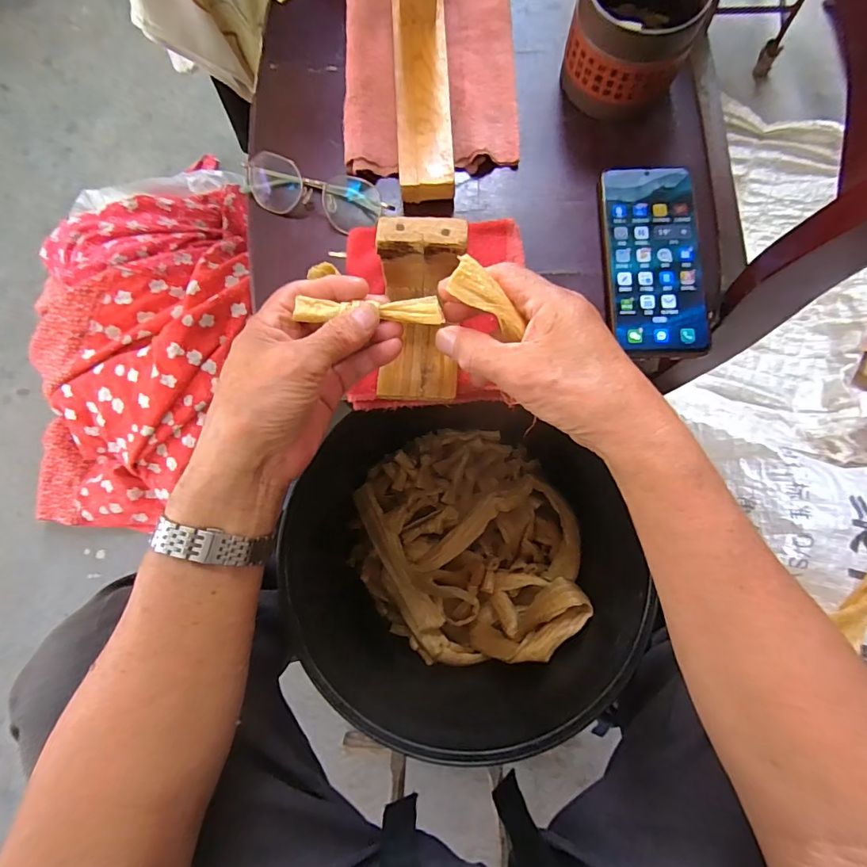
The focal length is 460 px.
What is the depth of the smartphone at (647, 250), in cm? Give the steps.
Edges: (645, 168), (660, 356)
Actual span across the line of sight ≈ 15.4 cm
Apparent span = √((660 − 645)² + (356 − 168)²) = 189 px
Distance = focal length × actual span / apparent span = 460 × 15.4 / 189 = 37.5 cm
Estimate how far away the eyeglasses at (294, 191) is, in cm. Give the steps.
Edges: (245, 170), (394, 213)
Actual span across the line of sight ≈ 13.3 cm
Apparent span = √((394 − 245)² + (213 − 170)²) = 155 px
Distance = focal length × actual span / apparent span = 460 × 13.3 / 155 = 39.5 cm
